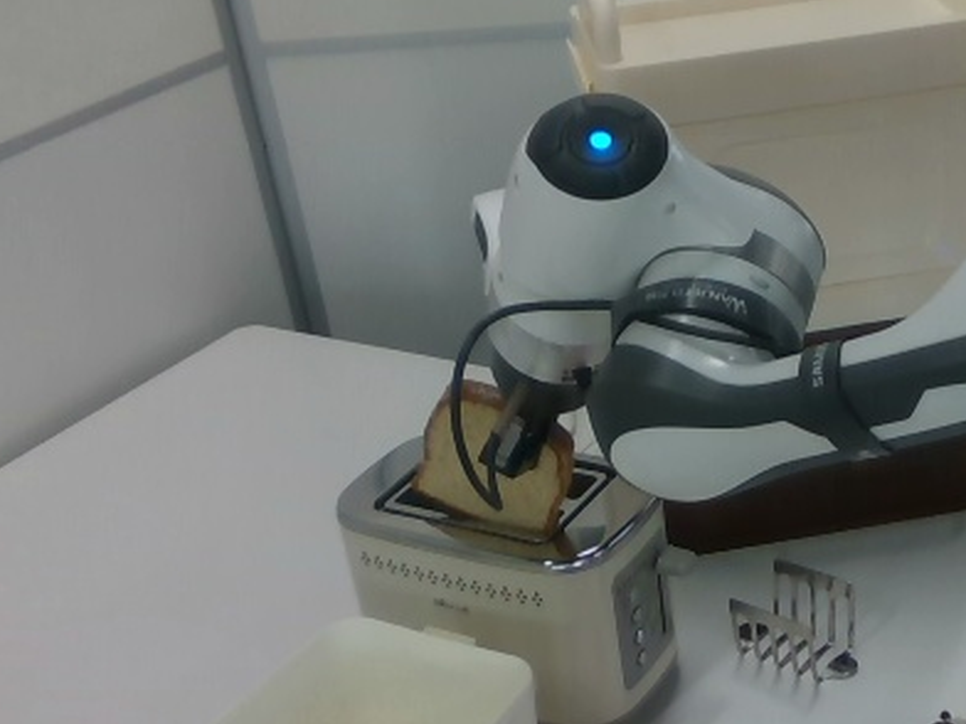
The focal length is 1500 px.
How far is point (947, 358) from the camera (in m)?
0.67
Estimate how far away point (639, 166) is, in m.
0.75
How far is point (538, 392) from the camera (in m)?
0.92
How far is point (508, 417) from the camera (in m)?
0.96
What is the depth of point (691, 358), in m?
0.75
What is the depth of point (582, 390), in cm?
92.9
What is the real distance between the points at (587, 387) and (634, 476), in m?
0.17
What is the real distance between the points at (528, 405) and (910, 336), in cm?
32.2
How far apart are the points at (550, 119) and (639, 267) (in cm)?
9.0
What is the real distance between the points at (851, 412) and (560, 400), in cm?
27.0
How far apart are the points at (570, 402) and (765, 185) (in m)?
0.20
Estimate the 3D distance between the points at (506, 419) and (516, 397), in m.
0.03
